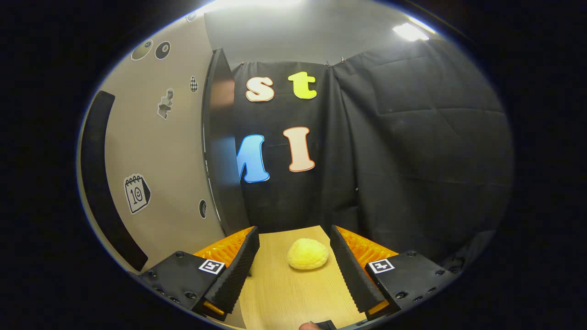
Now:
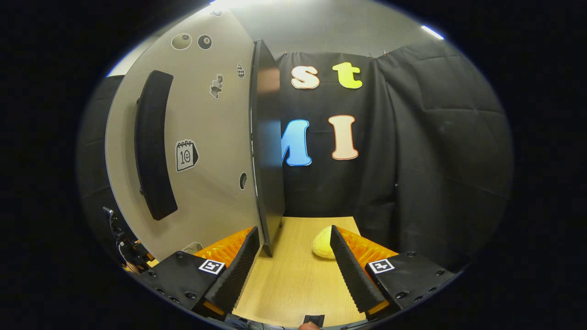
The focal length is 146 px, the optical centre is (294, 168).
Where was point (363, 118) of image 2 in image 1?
[318, 128]
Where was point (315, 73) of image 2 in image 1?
[270, 84]
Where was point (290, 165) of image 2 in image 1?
[248, 182]
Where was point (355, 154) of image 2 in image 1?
[311, 164]
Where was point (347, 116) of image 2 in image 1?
[302, 128]
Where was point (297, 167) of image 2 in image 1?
[255, 183]
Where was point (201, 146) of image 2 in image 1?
[151, 179]
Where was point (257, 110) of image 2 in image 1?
[210, 127]
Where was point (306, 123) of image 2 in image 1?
[261, 137]
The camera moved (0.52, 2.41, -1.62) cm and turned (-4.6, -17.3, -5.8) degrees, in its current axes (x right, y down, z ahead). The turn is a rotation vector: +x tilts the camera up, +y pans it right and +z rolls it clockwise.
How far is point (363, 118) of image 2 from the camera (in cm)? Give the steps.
In image 1: (318, 128)
Lens distortion: too large to triangulate
Depth by eye: about 76.1 cm
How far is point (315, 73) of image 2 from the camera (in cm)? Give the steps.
In image 1: (270, 84)
Lens distortion: too large to triangulate
Depth by eye: about 77.7 cm
